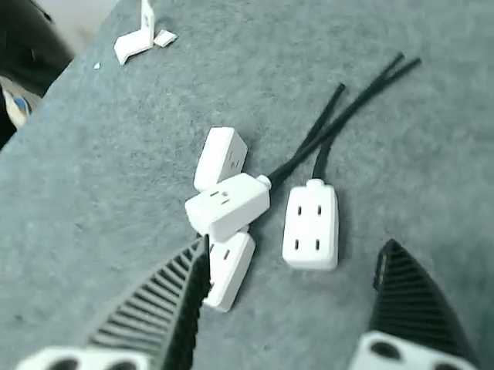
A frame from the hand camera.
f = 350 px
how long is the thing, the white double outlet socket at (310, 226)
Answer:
Approximately 2.0 inches.
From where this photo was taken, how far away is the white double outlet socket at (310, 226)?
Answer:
Approximately 7.2 inches.
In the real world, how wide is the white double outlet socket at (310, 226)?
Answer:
Approximately 1.1 inches.
